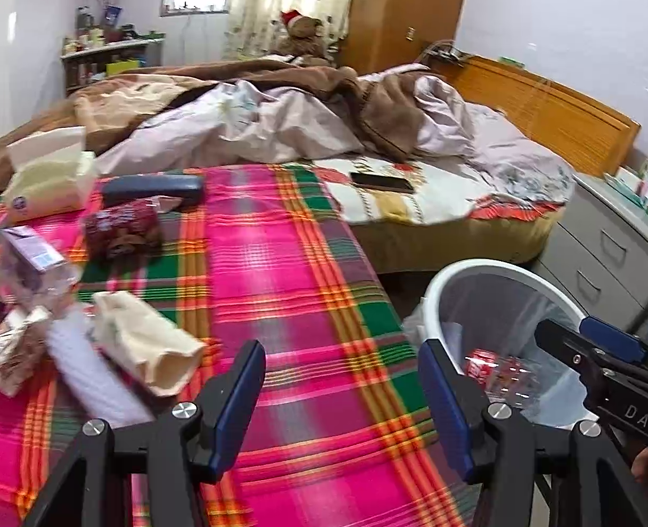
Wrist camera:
Determine the distance from the unmade bed located at (346,134) to the dark blue case located at (153,189). (in cm)
approx 62.5 cm

Where along the depth axis is the plaid-covered table located at (302,299), counting from the camera? (in cm)
That's 29.1 cm.

Tell me the distance from the viewpoint to the white roll located at (89,375). (in cm)
Depth: 16.4 cm.

What is the distance between the camera and the phone located at (380,182)? (in cm)
Approximately 76.8 cm.

How far back from the lens is the dark blue case located at (153,189)? (in cm)
Looks like 35.7 cm.

the depth at the beige crumpled paper located at (149,347)? (in cm)
I'd estimate 20.7 cm.

Let me know the depth of the white trash bin located at (451,276). (in cm)
It's 34.1 cm away.

